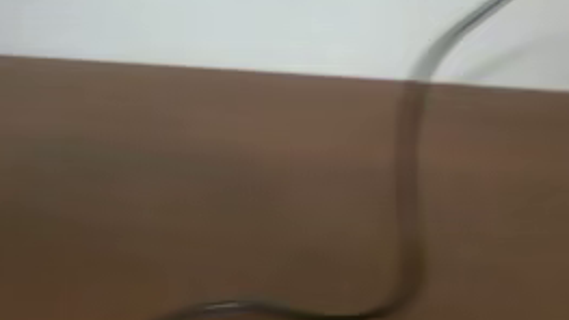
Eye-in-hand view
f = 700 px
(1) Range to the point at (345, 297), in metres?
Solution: 0.385 metres.
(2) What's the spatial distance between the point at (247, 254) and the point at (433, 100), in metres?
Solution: 0.246 metres.
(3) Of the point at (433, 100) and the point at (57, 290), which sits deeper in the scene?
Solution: The point at (433, 100).
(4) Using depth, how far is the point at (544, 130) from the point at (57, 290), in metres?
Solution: 0.362 metres.
